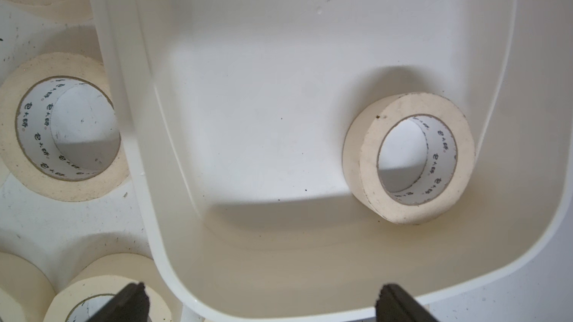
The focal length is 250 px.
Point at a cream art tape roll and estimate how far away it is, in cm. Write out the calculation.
Pixel: (413, 205)
Edge pixels: (342, 158), (474, 158)
Size in the image = 474 - 342 = 132 px
Actual size ~ 12.1 cm
Depth = focal length * actual size / size in the image = 250 * 12.1 / 132 = 22.9 cm
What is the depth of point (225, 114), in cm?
24.7
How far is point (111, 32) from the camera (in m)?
0.148
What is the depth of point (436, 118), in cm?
23.1
